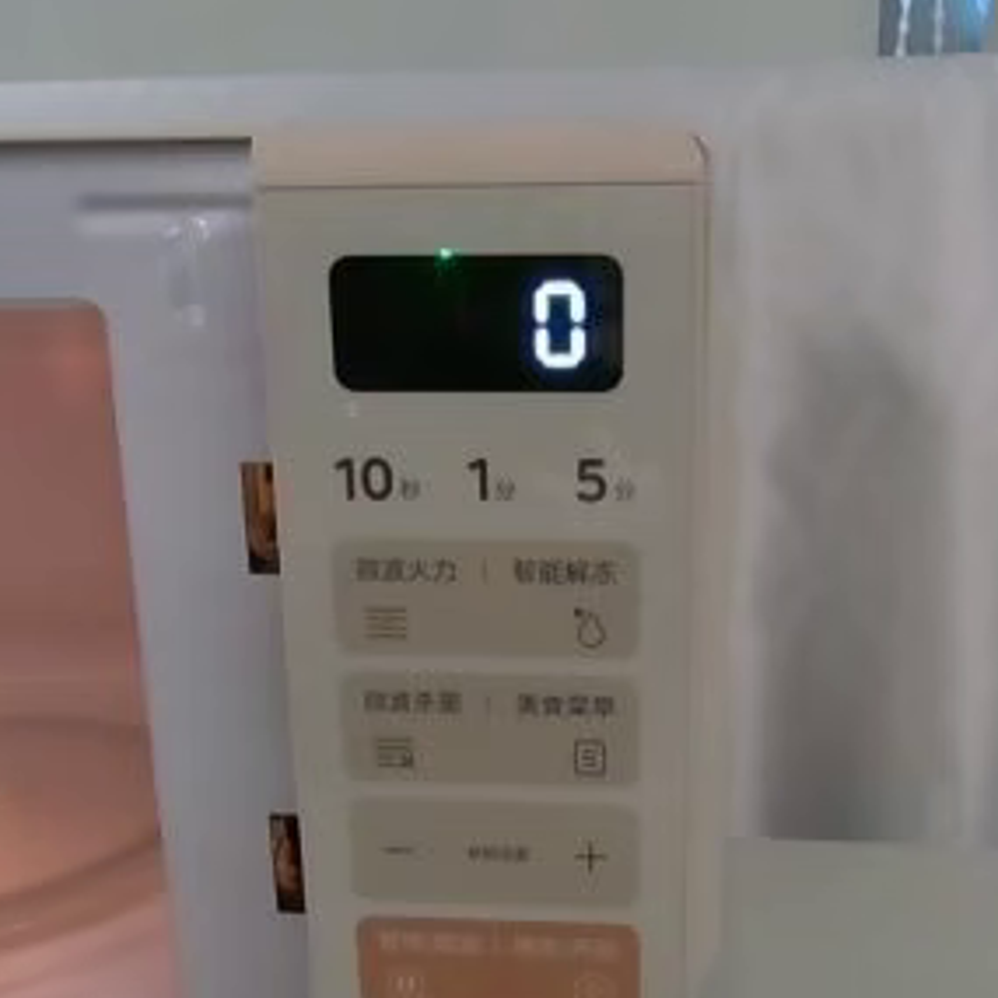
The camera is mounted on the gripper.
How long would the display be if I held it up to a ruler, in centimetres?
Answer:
Around 5.3 cm
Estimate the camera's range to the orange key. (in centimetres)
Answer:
Around 28.7 cm
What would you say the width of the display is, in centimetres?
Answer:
Around 2.4 cm
